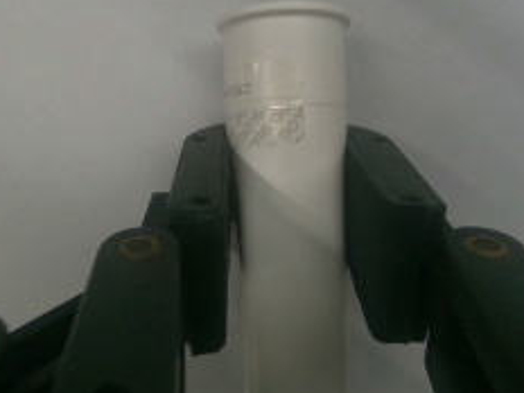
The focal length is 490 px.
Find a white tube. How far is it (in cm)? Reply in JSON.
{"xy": [283, 55], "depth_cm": 8.8}
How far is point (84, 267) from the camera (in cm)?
11.0
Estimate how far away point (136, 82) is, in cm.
11.2
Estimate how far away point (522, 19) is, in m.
0.113
